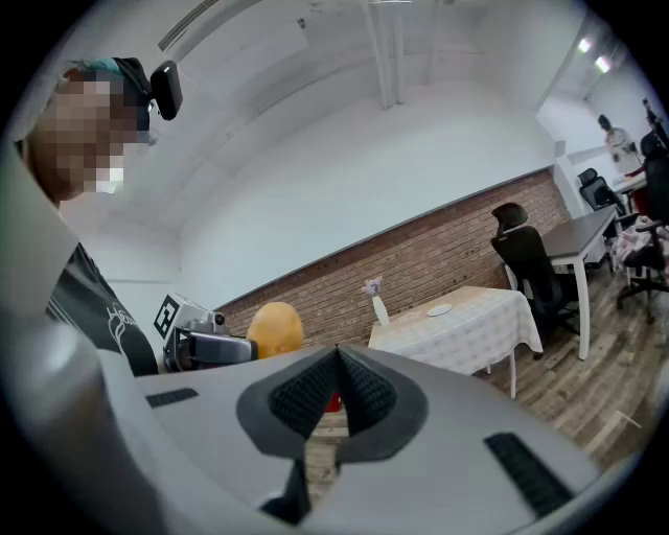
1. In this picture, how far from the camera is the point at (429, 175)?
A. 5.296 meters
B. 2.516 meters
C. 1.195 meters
C
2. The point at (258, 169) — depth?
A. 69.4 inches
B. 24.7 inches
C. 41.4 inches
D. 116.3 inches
A
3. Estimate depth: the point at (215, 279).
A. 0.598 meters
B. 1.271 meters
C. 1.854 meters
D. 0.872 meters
C
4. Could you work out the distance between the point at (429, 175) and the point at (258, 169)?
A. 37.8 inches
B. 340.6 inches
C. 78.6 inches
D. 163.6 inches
C
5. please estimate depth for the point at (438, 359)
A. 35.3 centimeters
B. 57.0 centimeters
B
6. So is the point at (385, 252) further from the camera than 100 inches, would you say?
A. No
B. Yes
A
